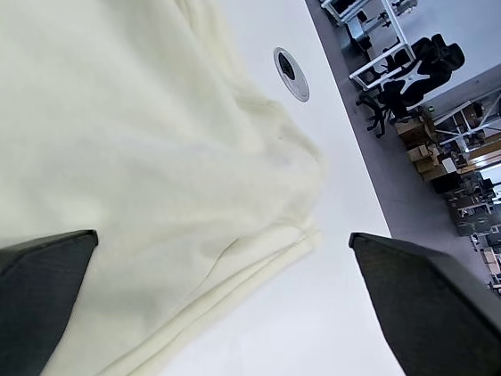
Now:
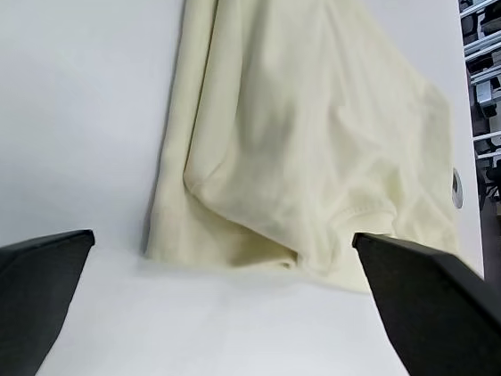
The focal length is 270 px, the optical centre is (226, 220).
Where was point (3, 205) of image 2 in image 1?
out of view
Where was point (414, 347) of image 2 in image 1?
on the gripper
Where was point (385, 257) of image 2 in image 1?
on the gripper
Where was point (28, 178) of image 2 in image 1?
out of view
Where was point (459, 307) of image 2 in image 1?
on the gripper
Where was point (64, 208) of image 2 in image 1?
out of view
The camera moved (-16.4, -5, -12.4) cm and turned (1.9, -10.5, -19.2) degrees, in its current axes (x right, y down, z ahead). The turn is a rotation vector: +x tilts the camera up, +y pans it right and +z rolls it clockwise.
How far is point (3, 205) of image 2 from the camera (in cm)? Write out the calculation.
Same point in image 1: out of view, so can't triangulate
Depth ≈ 8.9 cm
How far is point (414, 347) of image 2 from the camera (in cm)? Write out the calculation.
Same point in image 1: it moves with the camera, so can't triangulate
Depth ≈ 6.8 cm
